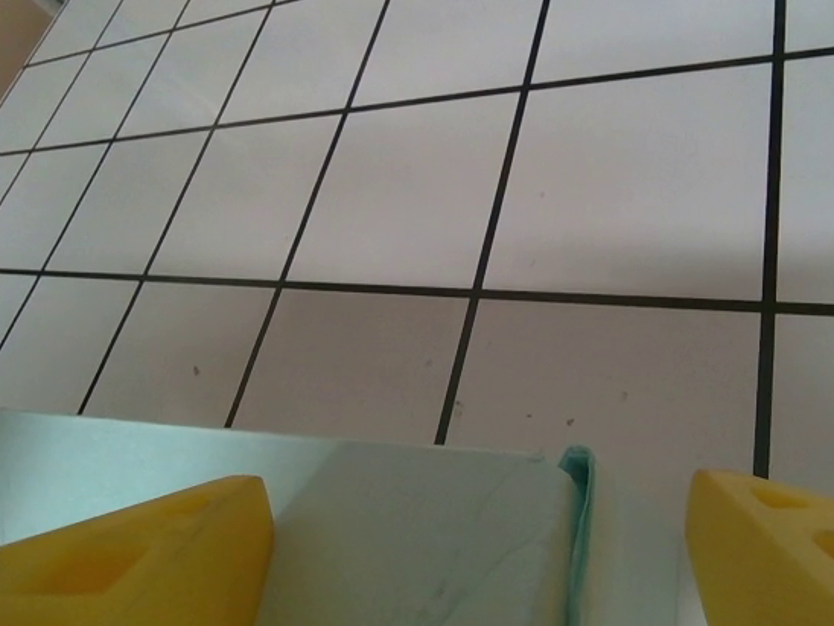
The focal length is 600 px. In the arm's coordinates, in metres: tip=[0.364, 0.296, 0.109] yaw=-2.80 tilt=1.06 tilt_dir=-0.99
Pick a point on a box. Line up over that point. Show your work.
Box: at (419, 538)
Where the gripper would land: (477, 507)
Error right in the image ≈ -0.005 m
Error up in the image ≈ -0.005 m
Image right, in the arm's axes = (cos(yaw), sin(yaw)) = (cos(-2.80), sin(-2.80)) = (-0.942, -0.335)
Image up, in the arm's axes = (-sin(yaw), cos(yaw)) = (0.335, -0.942)
Move = error right · image right + error up · image up = -0.005 · (-0.942, -0.335) + (-0.005) · (0.335, -0.942) = (0.003, 0.006) m
New position = tip + move = (0.364, 0.296) + (0.003, 0.006) = (0.367, 0.302) m
Length of the move = √(0.003² + 0.006²) = 0.007 m
Already lined up (within 0.02 m)? 0.007 < 0.02, so yes
